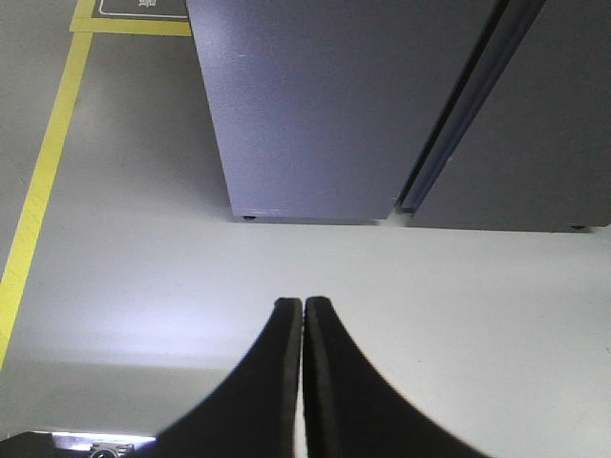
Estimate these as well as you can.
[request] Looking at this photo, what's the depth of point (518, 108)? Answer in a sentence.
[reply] In this image, the depth of point (518, 108) is roughly 749 millimetres.
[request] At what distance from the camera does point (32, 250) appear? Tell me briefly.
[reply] The depth at point (32, 250) is 1100 millimetres.
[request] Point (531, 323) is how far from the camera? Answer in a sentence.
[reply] Relative to the camera, point (531, 323) sits at a depth of 1046 millimetres.
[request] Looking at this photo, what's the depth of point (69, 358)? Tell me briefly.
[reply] The distance between the lens and point (69, 358) is 1001 millimetres.
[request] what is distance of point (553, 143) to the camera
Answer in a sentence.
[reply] From where the picture was taken, point (553, 143) is about 833 millimetres away.
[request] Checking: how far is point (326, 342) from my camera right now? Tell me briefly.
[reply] Point (326, 342) has a depth from the camera of 92 millimetres.
